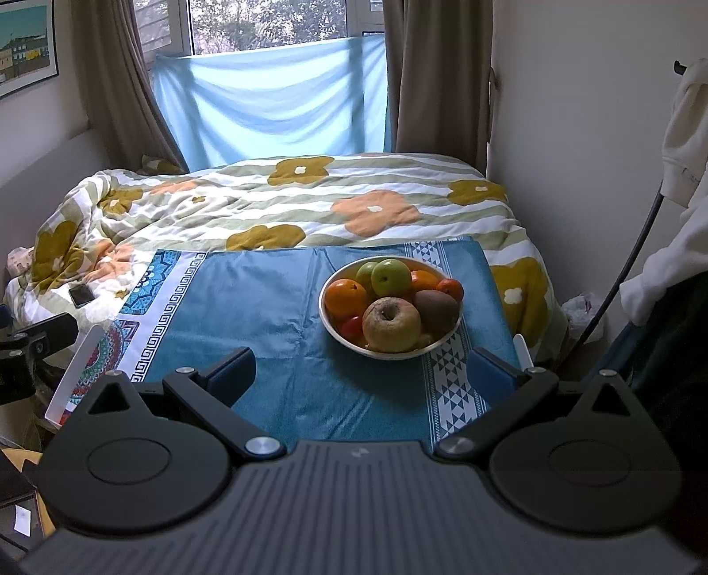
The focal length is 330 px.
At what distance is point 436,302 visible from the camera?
0.41 m

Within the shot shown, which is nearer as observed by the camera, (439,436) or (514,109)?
(439,436)

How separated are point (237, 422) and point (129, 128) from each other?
6.889 ft

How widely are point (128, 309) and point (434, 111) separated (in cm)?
153.0

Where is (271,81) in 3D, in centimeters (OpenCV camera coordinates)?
(-46.1, -101.1, 150.5)

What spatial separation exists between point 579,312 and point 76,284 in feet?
5.37

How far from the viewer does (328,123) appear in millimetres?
1672

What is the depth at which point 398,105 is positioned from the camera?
1.53 meters

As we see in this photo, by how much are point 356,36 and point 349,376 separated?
1.67 meters

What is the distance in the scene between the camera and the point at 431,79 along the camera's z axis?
4.462 feet

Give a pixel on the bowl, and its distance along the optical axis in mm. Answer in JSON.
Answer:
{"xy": [354, 345], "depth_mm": 396}

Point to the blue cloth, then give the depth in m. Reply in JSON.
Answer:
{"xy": [265, 300], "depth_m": 0.516}

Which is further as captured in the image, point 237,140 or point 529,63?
point 237,140

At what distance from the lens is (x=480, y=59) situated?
1268 mm

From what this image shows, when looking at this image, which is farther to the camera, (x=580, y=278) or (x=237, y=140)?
(x=237, y=140)

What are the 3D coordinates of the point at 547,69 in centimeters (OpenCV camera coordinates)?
(67.3, -72.2, 86.8)

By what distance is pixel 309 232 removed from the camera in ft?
3.31

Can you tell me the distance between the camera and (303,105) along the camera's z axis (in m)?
1.60

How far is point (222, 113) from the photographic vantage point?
5.182ft
